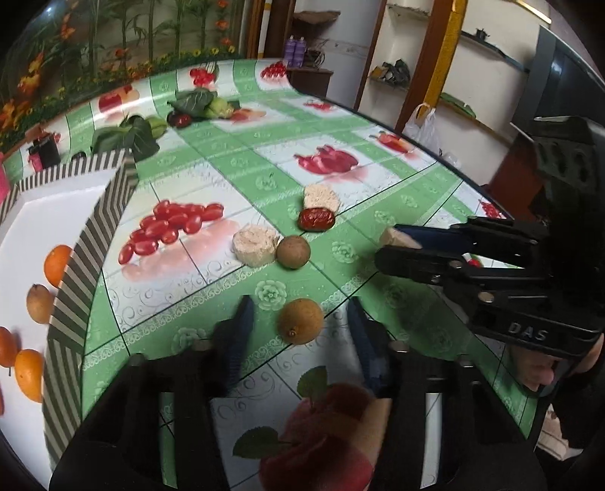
Question: I'm trying to figure out how much farther back the wrinkled red date at (317,219) is than the surface at (495,303). Any idea, in cm? Format: JSON
Answer: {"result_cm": 10.8}

Question: Estimate the camera's range to the brown round fruit at (293,252). Give it in cm. Format: JSON
Answer: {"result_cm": 14.5}

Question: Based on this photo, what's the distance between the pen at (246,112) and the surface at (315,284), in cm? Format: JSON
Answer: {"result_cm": null}

Question: Find the real distance, not the image one, between the round tan longan-like fruit at (301,321) and the surface at (313,264). Give it in cm. Format: JSON
Answer: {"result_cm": 5.8}

